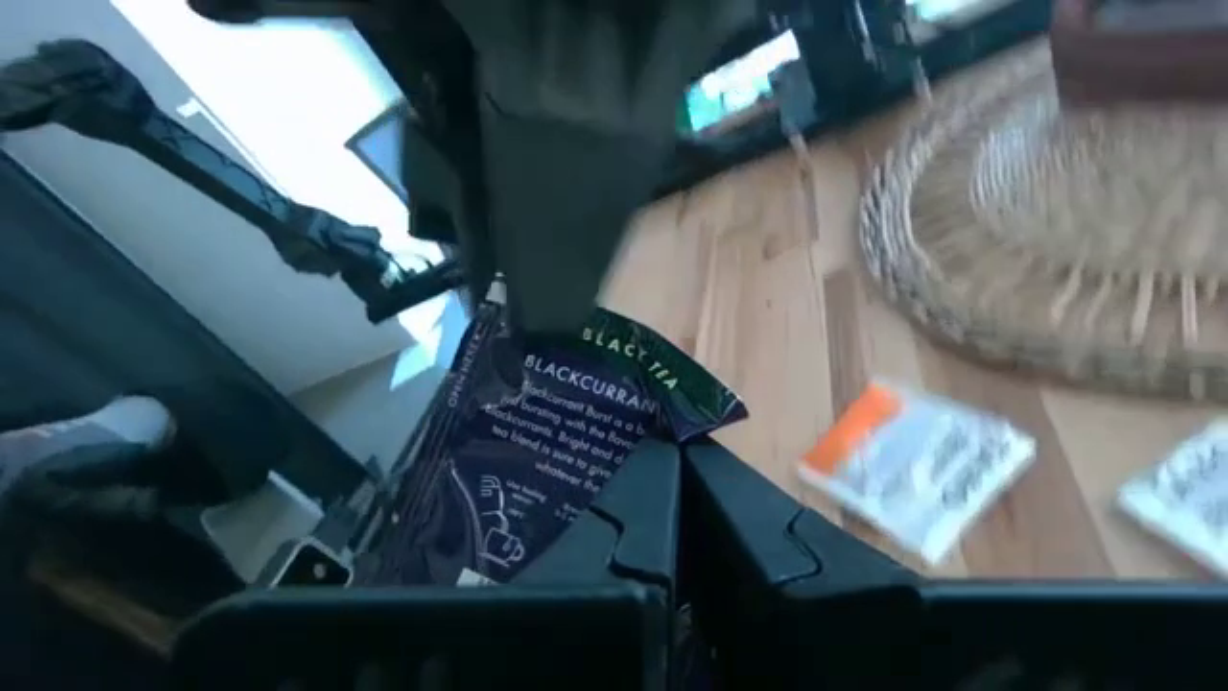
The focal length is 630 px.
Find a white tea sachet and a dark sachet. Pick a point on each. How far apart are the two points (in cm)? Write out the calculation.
White tea sachet: at (918, 457), depth ≈ 26.4 cm
Dark sachet: at (547, 404), depth ≈ 11.3 cm
Difference in the image plane ≈ 14.3 cm
Depth difference = 26.4 - 11.3 = 15.1 cm
Straight-line distance = √(difference in the image plane² + depth difference²) = √(14.3² + 15.1²) = 20.8 cm
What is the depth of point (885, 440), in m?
0.278
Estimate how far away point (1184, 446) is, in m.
0.215
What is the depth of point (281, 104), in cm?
243.3
